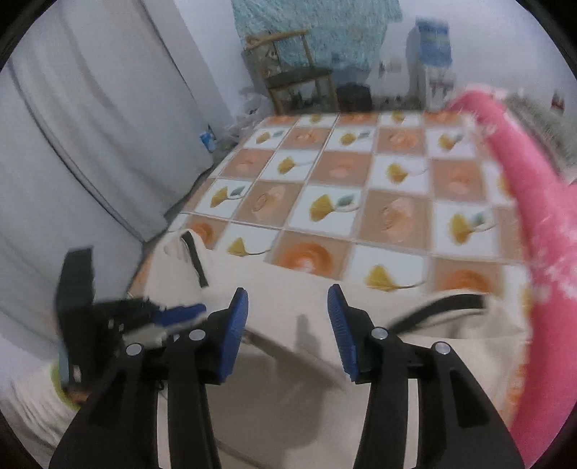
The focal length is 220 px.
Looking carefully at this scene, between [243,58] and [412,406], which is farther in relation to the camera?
[243,58]

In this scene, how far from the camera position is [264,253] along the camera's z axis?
0.967ft

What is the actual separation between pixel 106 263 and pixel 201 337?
143.7 centimetres

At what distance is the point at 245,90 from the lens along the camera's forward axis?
5.371 feet

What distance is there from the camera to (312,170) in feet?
1.204

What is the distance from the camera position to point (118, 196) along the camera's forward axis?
3.551ft

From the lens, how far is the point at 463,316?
0.492 ft

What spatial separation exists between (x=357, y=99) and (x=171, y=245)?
4.947 ft

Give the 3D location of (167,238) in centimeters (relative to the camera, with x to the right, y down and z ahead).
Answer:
(-22.3, 0.0, 37.8)

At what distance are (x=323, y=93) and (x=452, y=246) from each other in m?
1.638

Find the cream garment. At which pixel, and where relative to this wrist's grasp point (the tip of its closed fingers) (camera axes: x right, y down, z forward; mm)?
[288, 378], offset (2, 94, 49)

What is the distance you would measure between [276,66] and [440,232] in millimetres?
1885

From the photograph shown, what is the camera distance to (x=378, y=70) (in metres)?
1.301

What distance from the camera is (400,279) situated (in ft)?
0.711

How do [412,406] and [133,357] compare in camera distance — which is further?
[412,406]

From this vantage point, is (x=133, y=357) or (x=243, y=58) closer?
(x=133, y=357)

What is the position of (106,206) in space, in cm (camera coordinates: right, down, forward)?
(-108.7, -19.2, 102.3)

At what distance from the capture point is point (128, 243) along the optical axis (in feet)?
3.885
